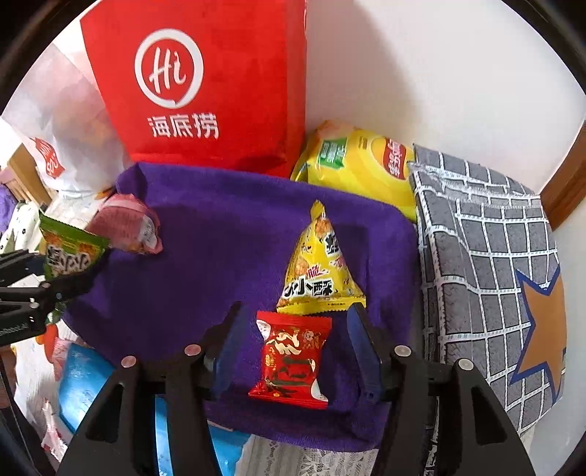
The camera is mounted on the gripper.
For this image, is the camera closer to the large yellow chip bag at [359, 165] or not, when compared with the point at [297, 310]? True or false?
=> false
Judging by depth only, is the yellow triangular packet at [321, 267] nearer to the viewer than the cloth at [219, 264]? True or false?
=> true
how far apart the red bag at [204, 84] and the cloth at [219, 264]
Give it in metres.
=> roughly 0.160 m
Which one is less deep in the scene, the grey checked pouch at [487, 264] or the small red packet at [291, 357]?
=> the small red packet
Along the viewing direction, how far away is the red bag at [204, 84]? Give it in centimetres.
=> roughly 13.8 cm
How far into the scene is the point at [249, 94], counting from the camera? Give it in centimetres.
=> roughly 14.4 cm
